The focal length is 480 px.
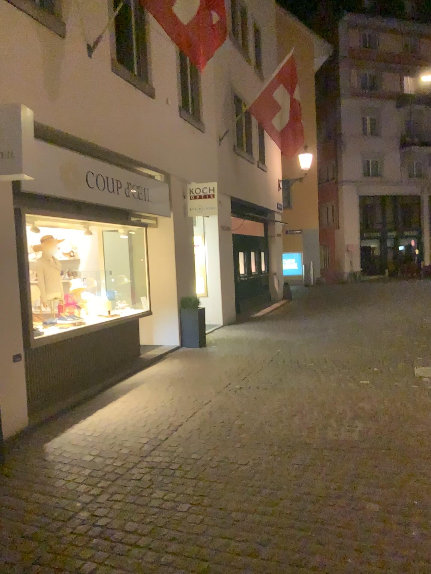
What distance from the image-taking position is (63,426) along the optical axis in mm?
4641

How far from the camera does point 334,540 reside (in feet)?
8.59

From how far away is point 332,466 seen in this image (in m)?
3.49

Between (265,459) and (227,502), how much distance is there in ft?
2.16

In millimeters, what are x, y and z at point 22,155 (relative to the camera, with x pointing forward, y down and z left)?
(4004, -1060, 1614)

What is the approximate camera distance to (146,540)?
110 inches

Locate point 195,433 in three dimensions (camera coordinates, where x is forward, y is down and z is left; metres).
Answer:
(4.38, 1.40, 0.18)

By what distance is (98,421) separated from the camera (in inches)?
187

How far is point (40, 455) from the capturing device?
4.04 metres

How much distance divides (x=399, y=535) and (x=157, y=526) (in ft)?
4.61

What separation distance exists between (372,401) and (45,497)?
314cm

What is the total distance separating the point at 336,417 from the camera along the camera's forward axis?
446 cm

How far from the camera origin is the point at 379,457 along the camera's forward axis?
357 centimetres

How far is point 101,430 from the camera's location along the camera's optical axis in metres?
4.53

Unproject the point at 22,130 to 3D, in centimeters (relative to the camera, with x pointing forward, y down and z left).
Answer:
(399, -126, 161)
